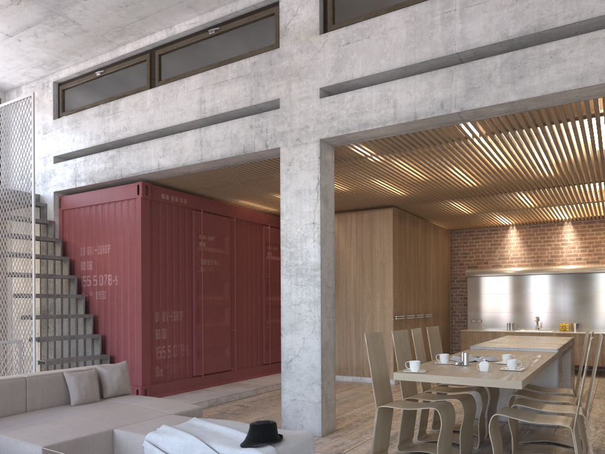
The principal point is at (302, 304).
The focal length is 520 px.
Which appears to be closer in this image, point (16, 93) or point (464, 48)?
point (464, 48)

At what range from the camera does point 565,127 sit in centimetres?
532

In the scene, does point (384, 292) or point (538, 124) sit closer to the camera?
point (538, 124)

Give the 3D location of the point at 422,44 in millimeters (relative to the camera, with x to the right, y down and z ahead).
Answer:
(1166, -2543, 5050)

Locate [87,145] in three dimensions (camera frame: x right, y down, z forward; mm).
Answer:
(-3209, -2380, 7741)

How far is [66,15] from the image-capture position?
655 centimetres

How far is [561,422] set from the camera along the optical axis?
3.94 m

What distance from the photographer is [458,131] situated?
5457 millimetres

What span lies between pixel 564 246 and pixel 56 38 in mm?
10433

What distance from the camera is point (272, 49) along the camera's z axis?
19.9 feet

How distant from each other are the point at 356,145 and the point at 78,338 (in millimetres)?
4622

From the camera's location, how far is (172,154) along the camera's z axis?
6.83 meters

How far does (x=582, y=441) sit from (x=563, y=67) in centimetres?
328

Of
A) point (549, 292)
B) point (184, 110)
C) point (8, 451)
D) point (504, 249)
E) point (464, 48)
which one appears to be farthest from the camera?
point (504, 249)

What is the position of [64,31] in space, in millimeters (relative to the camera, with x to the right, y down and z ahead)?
(-3188, -3663, 6929)

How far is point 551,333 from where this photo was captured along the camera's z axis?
419 inches

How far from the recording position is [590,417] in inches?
259

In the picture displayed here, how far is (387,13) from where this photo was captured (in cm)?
523

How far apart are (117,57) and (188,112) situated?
1.75 meters

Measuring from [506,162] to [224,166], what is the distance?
362 centimetres

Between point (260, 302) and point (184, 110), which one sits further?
point (260, 302)

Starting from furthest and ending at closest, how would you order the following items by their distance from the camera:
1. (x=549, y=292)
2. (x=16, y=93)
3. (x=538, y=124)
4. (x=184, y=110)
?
(x=549, y=292) → (x=16, y=93) → (x=184, y=110) → (x=538, y=124)

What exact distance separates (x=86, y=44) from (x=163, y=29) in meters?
1.25
